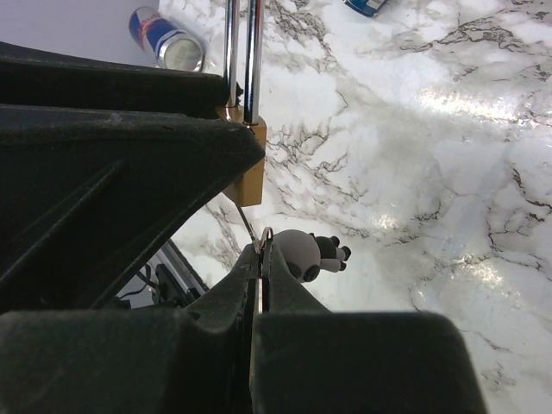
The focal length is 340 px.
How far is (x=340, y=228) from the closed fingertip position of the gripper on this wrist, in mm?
120

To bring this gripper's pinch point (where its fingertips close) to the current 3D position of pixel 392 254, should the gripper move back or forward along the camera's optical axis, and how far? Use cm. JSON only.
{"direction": "forward", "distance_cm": 7.5}

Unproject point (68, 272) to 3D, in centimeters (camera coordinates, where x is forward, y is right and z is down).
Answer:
(9.0, -5.7, 1.7)

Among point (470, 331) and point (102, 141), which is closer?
point (102, 141)

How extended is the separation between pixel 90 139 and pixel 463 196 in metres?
0.185

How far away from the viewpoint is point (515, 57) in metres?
0.168

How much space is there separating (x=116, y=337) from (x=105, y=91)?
8.4 centimetres

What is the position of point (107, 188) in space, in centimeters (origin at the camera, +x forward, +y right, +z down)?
(8.8, -4.4, -0.5)

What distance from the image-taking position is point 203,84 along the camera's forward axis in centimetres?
10.8

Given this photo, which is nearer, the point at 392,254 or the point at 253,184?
the point at 253,184

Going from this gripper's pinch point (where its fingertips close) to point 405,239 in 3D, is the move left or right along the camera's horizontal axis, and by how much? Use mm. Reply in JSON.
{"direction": "right", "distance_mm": 88}

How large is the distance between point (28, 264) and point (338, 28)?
0.248m

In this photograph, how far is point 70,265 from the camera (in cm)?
9.0

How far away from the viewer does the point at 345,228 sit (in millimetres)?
253

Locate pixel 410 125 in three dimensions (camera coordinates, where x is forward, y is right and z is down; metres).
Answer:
(0.211, 0.083, -0.052)

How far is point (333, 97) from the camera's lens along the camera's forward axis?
25.7 centimetres

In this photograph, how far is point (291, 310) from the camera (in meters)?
0.081

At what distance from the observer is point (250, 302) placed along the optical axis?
0.282 ft

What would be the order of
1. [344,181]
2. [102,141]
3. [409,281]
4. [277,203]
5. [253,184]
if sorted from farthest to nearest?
[277,203] > [344,181] > [409,281] > [253,184] > [102,141]

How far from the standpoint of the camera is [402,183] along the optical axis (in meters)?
0.217

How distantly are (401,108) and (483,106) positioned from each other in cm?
4.8

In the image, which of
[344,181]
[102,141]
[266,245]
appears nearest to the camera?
[102,141]

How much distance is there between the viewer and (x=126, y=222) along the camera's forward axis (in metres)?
0.093

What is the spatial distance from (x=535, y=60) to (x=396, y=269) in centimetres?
13.5

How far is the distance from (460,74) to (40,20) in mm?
534

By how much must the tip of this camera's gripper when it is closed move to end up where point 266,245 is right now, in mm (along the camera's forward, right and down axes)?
(-6, 1, -4)

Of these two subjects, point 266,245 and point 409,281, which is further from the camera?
point 409,281
